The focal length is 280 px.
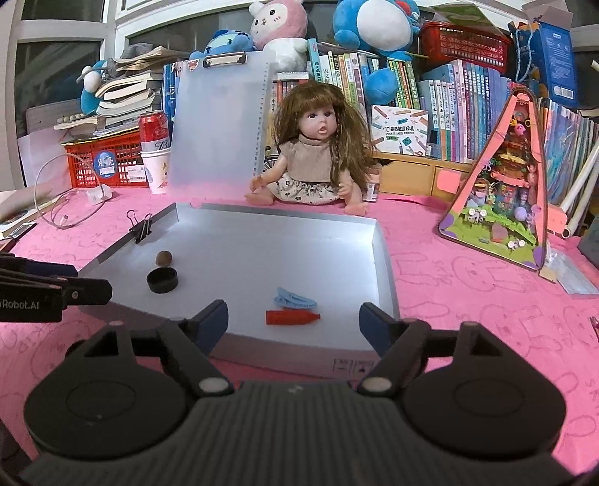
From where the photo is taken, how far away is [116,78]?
0.58 meters

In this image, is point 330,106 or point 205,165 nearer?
point 330,106

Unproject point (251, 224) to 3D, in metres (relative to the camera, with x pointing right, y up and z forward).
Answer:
(-0.062, 0.018, 0.387)

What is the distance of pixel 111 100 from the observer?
537 millimetres

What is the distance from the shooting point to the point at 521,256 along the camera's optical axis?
310 mm

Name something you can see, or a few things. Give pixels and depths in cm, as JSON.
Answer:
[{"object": "black binder clip", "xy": [140, 229], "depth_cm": 32.2}, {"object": "triangular toy house", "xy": [505, 187], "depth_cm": 31.3}, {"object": "brown nut", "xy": [164, 258], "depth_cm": 29.5}, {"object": "black cap", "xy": [162, 280], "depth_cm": 26.5}, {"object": "blue hair clip", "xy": [295, 301], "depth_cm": 24.6}, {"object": "shallow grey tray", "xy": [384, 254], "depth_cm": 29.2}]

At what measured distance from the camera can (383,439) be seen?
3.9cm

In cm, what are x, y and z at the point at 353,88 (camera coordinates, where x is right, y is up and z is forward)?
(12.6, 32.5, 53.7)

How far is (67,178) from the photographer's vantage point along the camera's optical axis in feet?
2.12

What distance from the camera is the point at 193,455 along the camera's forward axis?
1.35 inches

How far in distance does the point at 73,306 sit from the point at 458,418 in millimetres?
330

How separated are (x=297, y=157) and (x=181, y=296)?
337mm

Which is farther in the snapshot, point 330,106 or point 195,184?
point 195,184

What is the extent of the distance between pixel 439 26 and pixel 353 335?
63.7 cm

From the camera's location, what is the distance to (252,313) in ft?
0.80

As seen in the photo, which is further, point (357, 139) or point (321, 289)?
point (357, 139)

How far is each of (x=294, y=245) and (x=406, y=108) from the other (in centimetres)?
37.8

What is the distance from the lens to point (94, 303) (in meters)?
0.16
